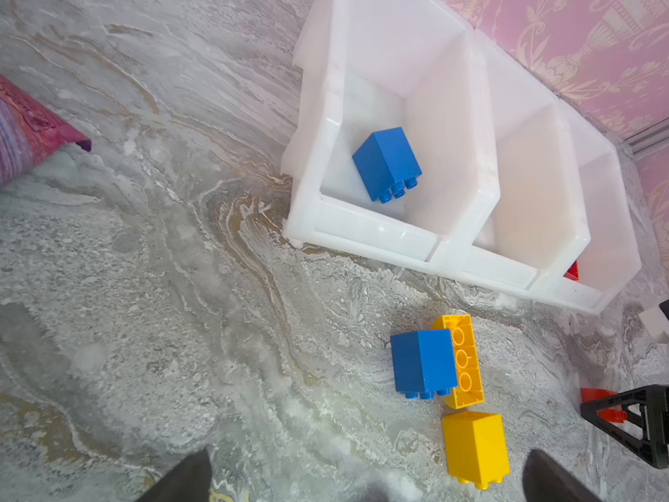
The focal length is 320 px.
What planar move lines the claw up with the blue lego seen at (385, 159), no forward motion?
1.3 centimeters to the right; 5.7 centimeters up

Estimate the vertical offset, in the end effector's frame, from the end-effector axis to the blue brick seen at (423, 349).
4.8 centimeters down

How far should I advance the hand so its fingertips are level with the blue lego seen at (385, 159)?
18.6 centimeters

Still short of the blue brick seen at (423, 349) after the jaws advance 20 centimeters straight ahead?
no

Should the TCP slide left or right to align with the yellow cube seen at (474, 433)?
right

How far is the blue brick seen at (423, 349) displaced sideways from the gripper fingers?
3.8 centimeters to the right

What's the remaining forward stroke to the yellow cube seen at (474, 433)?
9.5 centimeters

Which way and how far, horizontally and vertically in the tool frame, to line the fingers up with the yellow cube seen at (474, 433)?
7.5 centimeters to the right; 10.2 centimeters down

